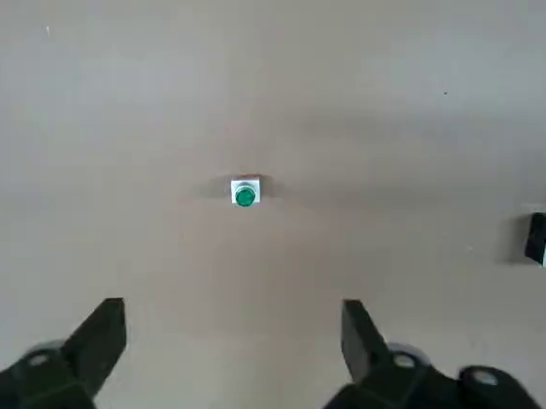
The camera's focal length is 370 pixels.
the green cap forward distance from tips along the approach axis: 30.9 cm
